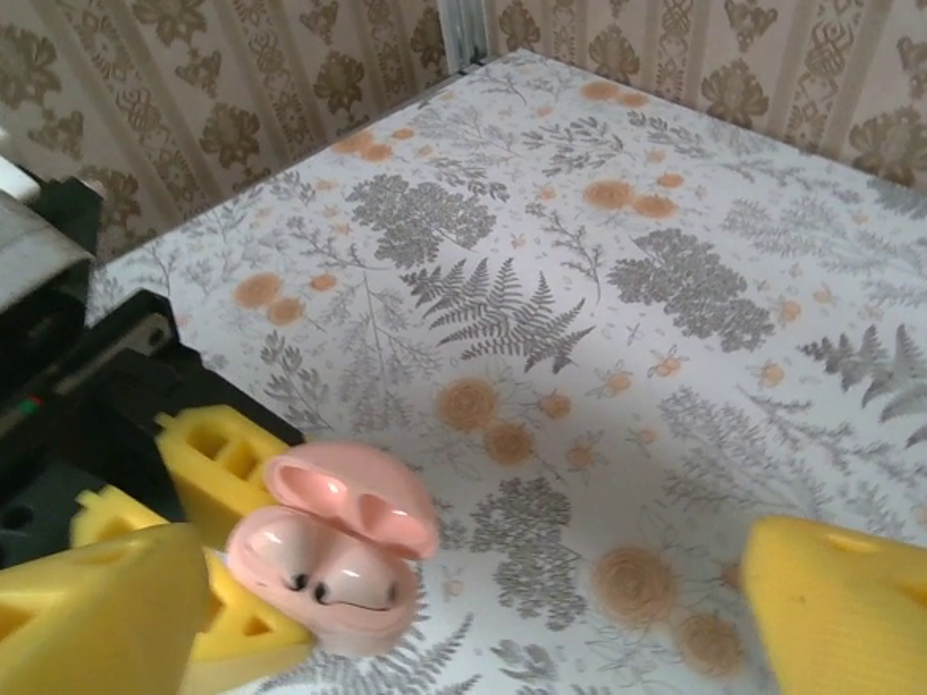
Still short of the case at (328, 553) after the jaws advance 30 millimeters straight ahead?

Yes

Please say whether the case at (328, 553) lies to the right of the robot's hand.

No

